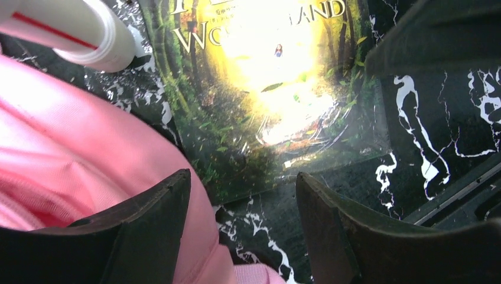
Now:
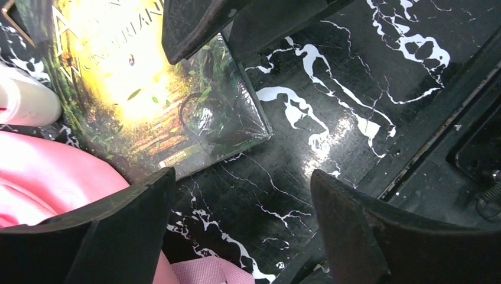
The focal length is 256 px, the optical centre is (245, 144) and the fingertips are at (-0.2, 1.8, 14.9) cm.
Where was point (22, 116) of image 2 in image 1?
[107, 60]
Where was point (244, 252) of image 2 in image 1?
[285, 261]
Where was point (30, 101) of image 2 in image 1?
[120, 43]
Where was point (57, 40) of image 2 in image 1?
out of view
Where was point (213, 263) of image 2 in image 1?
[261, 271]
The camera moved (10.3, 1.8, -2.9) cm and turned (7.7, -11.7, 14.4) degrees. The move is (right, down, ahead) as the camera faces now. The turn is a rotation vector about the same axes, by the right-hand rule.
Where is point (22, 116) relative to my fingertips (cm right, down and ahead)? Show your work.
Match in image 1: (107, 60)
Lens distortion: small
Corrected for the turn = (107, 60) rotated by (-7.7, 11.7, -14.4) degrees = (160, 128)
Shift in x = 160 - 22 = 138 px
Pixels from centre = 160 - 245 = -85 px
Depth = (focal length * move right - pixels from centre * move ahead) / shift = (256 * 10.3 - (-85) * (-2.9)) / 138 = (2636.8 - 246.5) / 138 = 2390.3 / 138 = 17.3 cm
Right of the camera ≈ -15.3 cm
Down from the camera ≈ -1.9 cm
From the fingertips = (right, down, depth) - fingertips = (-15.3, -1.9, 17.3) - (-0.2, 1.8, 14.9) = (-15.1, -3.7, 2.4) cm
Between the fingers? no
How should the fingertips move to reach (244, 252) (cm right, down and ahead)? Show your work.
Match in image 1: (285, 261)
Lens distortion: small
Corrected for the turn = (285, 261) rotated by (-7.7, 11.7, -14.4) degrees = (384, 292)
Shift in x = 384 - 244 = 140 px
Pixels from centre = 384 - 245 = 139 px
Depth = (focal length * move right - pixels from centre * move ahead) / shift = (256 * 10.3 - 139 * (-2.9)) / 140 = (2636.8 - (-403.1)) / 140 = 3039.9 / 140 = 21.7 cm
Right of the camera = (x - centre x) * depth / focal length = (244 - 245) * 21.7 / 256 = -0.1 cm
Down from the camera = (y - centre y) * depth / focal length = (252 - 144) * 21.7 / 256 = 9.2 cm
From the fingertips = (right, down, depth) - fingertips = (-0.1, 9.2, 21.7) - (-0.2, 1.8, 14.9) = (0.1, 7.4, 6.8) cm
Between the fingers? no
